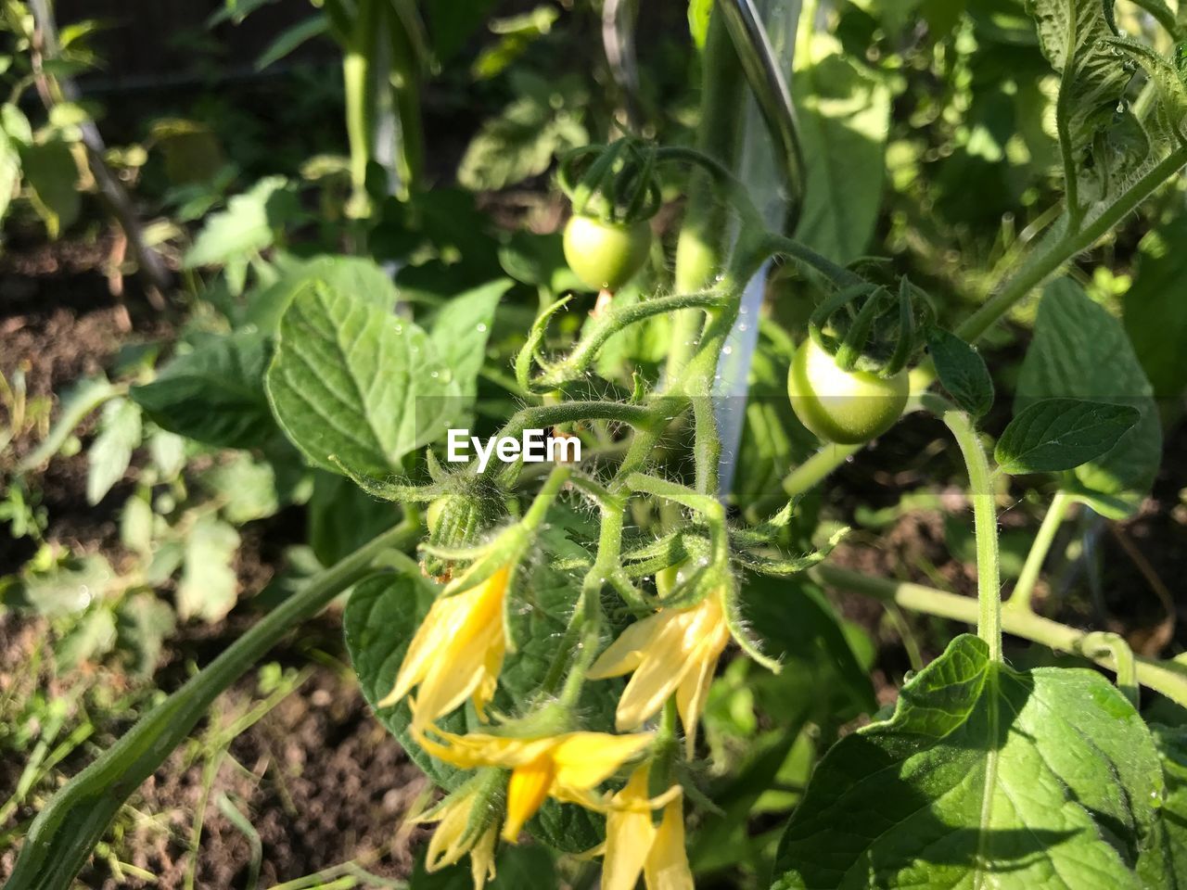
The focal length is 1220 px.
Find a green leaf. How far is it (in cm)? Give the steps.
Pixel: (519, 679)
Edges: (355, 589), (602, 826)
Apparent size = √((602 - 355)² + (826 - 589)²) = 342 px
Physical size ≈ 5.4 cm
Distance from the camera = focal length · physical size / apparent size = 1220 · 5.4 / 342 = 19.3 cm
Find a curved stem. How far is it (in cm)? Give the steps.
Pixel: (982, 532)
Edges: (961, 411), (999, 660)
Apparent size = √((999 - 961)² + (660 - 411)²) = 252 px
Physical size ≈ 3.7 cm
Distance from the camera = focal length · physical size / apparent size = 1220 · 3.7 / 252 = 17.9 cm
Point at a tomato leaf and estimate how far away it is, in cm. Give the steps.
Pixel: (1094, 376)
Edges: (1054, 282), (1135, 509)
Apparent size = √((1135 - 1054)² + (509 - 282)²) = 241 px
Physical size ≈ 4.7 cm
Distance from the camera = focal length · physical size / apparent size = 1220 · 4.7 / 241 = 23.8 cm
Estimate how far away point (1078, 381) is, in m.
0.237
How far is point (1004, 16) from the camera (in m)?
0.288
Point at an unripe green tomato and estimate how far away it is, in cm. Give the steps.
Pixel: (843, 398)
Edges: (787, 376), (898, 418)
Apparent size = √((898 - 787)² + (418 - 376)²) = 119 px
Physical size ≈ 1.9 cm
Distance from the camera = focal length · physical size / apparent size = 1220 · 1.9 / 119 = 19.5 cm
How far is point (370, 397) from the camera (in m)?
0.228
